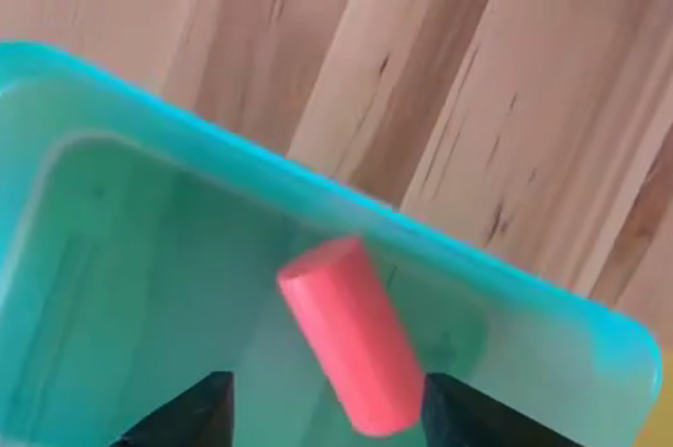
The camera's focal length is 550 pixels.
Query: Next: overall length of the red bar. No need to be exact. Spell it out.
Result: Three inches
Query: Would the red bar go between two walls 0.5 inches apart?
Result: Nope
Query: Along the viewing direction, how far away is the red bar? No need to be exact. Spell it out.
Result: Seven inches
